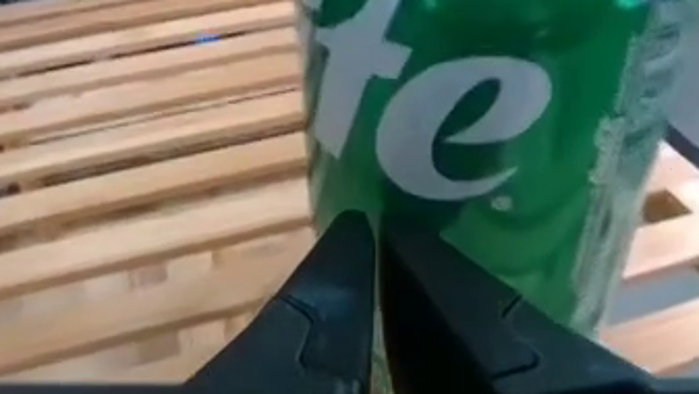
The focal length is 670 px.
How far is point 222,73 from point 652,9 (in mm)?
200

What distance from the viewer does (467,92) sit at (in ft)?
0.33

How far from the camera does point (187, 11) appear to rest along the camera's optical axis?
321 millimetres

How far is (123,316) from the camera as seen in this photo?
182 millimetres

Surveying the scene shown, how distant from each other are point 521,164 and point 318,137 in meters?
0.04

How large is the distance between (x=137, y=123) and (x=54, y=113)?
3.5 cm

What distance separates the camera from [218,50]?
288 millimetres

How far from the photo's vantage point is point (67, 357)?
0.574 ft

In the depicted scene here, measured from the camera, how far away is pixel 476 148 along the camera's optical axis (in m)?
0.11

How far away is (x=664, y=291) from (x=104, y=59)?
0.768 ft

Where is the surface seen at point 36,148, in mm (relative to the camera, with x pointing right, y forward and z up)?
(-112, 237, 18)

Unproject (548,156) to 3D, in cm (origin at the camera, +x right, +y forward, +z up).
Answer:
(3.2, 10.9, 0.7)

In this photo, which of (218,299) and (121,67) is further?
(121,67)

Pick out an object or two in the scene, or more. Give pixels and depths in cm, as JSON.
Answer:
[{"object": "can", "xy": [496, 75], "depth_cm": 9.9}]

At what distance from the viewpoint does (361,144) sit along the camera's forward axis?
0.374 feet

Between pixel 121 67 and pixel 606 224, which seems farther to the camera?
pixel 121 67

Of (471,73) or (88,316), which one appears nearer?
(471,73)

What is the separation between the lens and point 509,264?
0.12 metres
